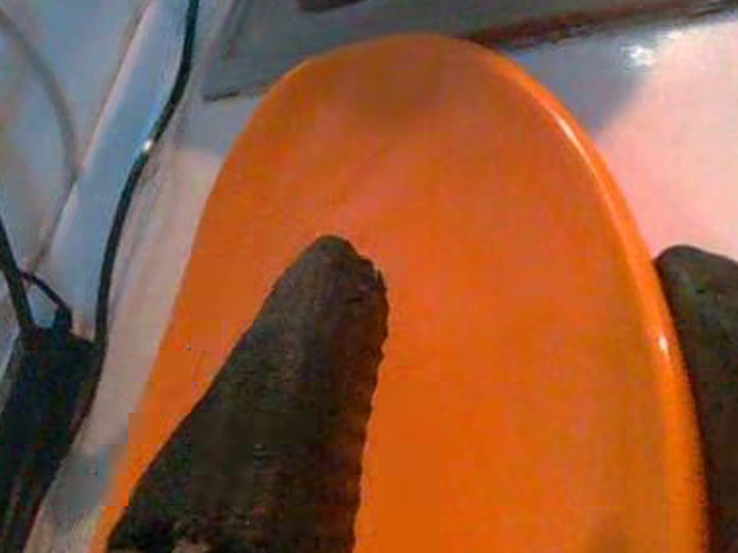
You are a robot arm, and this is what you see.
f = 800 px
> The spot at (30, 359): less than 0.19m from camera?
Nope
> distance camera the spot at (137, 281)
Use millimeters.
Roughly 403mm from the viewpoint.
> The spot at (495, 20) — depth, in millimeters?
It's roughly 174mm from the lens.
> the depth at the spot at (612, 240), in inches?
I'd estimate 4.3in.
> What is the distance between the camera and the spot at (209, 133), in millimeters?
Its depth is about 383mm.
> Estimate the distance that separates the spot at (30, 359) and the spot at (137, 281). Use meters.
Best guess: 0.069m.
